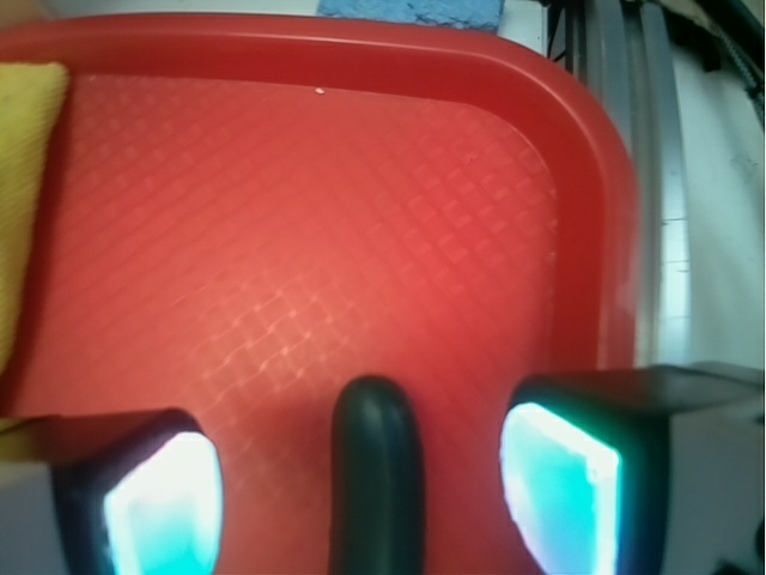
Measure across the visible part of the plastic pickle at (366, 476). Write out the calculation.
True size: about 2.3 cm
Edge pixels: (333, 476), (423, 476)
Size in pixels = 423 - 333 = 90 px
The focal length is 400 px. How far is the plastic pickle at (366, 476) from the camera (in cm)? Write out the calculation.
Depth = focal length * true size / size in pixels = 400 * 2.3 / 90 = 10.2 cm
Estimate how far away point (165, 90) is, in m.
0.146
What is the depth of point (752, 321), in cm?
13.9
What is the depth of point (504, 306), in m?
0.124
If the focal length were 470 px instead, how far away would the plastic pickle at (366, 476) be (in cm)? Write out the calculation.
Depth = focal length * true size / size in pixels = 470 * 2.3 / 90 = 12.0 cm
